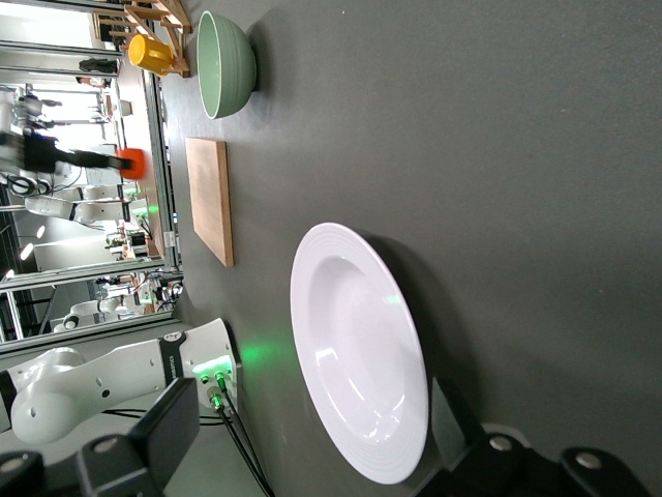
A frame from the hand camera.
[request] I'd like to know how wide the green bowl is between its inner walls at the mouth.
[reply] Approximately 5.0in.
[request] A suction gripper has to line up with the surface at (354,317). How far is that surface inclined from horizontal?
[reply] Approximately 3°.
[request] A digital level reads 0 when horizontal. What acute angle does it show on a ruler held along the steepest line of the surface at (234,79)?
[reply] Approximately 74°.
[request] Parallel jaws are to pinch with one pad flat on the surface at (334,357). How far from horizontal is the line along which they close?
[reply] Approximately 68°.
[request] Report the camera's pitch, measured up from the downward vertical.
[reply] Approximately 63°.
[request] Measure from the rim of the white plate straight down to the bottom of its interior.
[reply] Approximately 1.1in.
